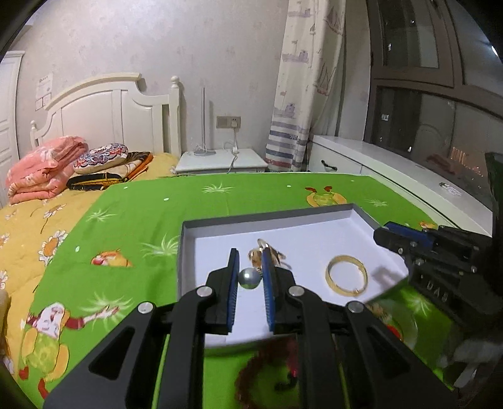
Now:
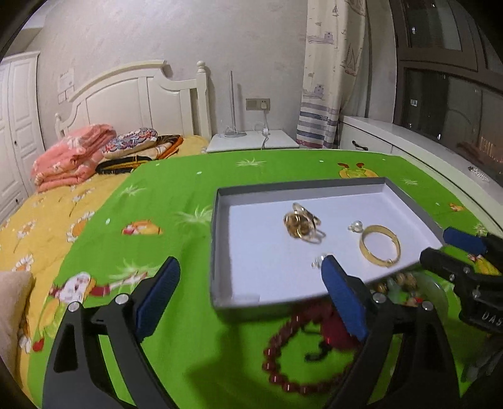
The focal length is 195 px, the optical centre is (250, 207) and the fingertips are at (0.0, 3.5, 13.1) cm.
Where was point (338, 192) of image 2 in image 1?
[305, 220]
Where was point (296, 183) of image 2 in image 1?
[264, 215]
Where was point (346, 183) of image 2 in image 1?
[313, 212]
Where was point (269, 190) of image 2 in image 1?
[235, 222]
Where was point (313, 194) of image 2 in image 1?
[279, 225]
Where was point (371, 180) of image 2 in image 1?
[338, 206]
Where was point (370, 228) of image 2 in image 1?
[336, 258]
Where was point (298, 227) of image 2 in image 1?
[263, 262]
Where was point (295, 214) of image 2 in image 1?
[260, 251]
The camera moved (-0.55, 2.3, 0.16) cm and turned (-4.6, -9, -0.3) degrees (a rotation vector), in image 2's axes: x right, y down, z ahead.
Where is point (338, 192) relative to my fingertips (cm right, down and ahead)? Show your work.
Same point in image 1: (305, 220)
Lens distortion: too large to triangulate
Estimated depth: about 28.2 cm
Right of the camera: about 13.8 cm
Down from the camera: about -2.4 cm
From the fingertips = (right, down, depth) - fingertips = (13.8, -2.4, 28.2) - (0.0, 3.5, 13.1) = (13.8, -5.9, 15.1) cm
Between the fingers? no
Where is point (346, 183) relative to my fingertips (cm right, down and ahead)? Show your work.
Same point in image 1: (313, 212)
Lens distortion: too large to triangulate
Estimated depth: about 27.8 cm
Right of the camera: about 15.1 cm
Down from the camera: about -3.7 cm
From the fingertips = (right, down, depth) - fingertips = (15.1, -3.7, 27.8) - (0.0, 3.5, 13.1) = (15.1, -7.2, 14.7) cm
Between the fingers? no
